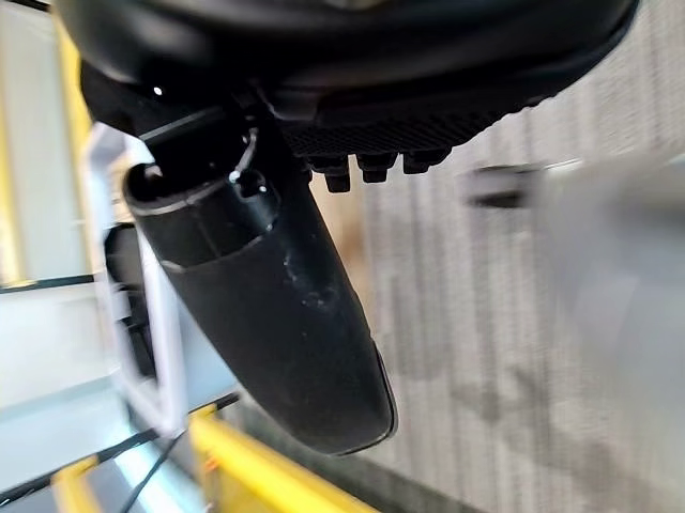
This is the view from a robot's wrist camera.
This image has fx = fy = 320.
### How far away does the surface at (363,422) sit from the point where this was shot?
about 84 millimetres

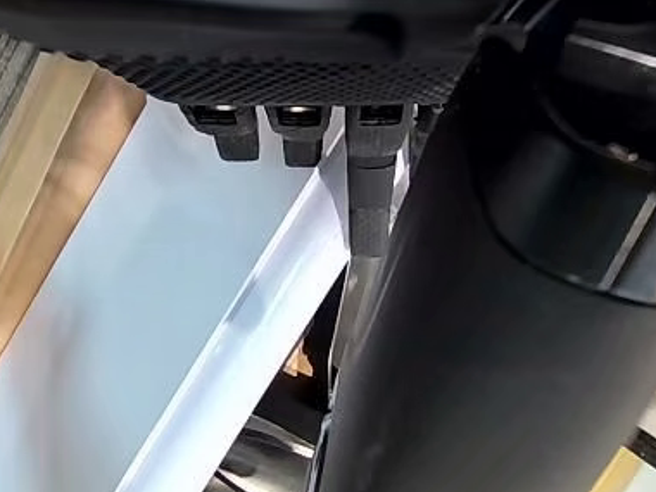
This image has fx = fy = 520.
### How far away does the surface at (176,206) sit from the point where this was shot?
about 302 millimetres

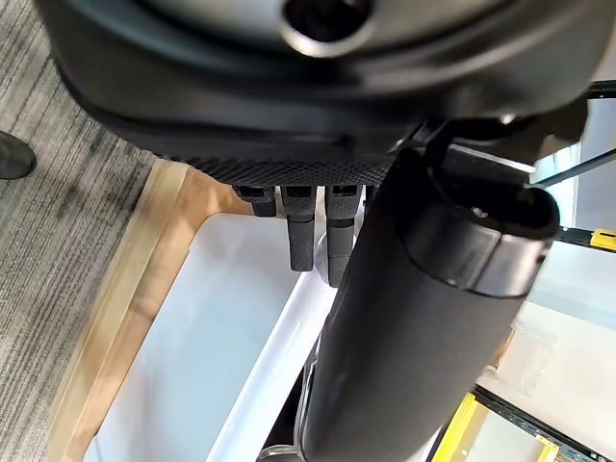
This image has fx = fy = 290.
### How far away does the surface at (48,186) sit from the point where this was shot?
about 425 millimetres

